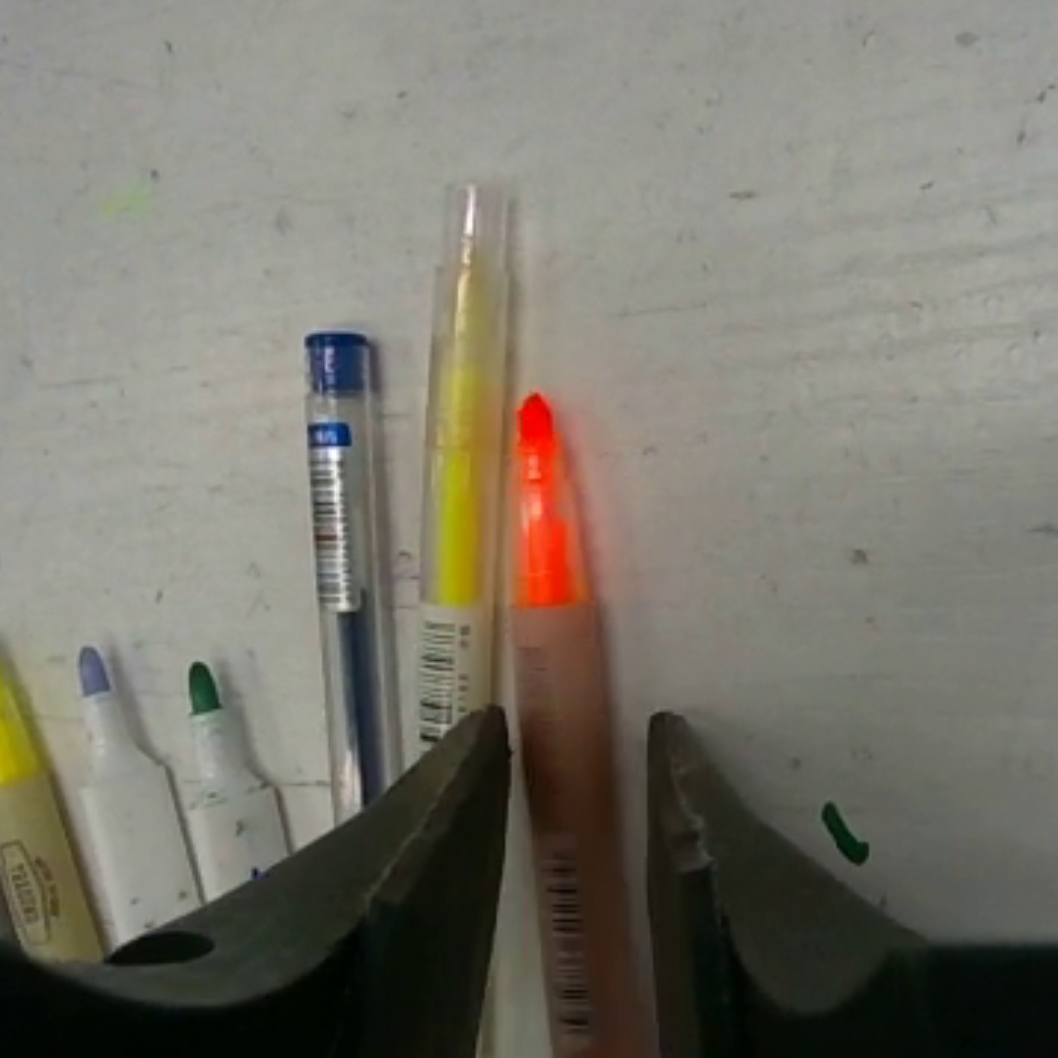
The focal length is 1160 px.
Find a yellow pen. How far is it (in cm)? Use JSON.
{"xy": [459, 421], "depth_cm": 14.8}
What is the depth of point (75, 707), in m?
0.189
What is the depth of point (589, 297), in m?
0.147
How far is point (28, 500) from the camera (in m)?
0.186
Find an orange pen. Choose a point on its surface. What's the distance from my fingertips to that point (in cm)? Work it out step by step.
Where the fingertips would meet: at (575, 743), depth ~ 14.9 cm
Orange pen: at (565, 893), depth ~ 15.4 cm
Ahead = object depth - fingertip depth = 15.4 - 14.9 = 0.5 cm
Right of the fingertips ~ -0.2 cm
Down from the fingertips ~ 2.1 cm
Distance = sqrt(ahead**2 + right**2 + down**2) = sqrt(0.5**2 + (-0.2)**2 + 2.1**2) = 2.2 cm
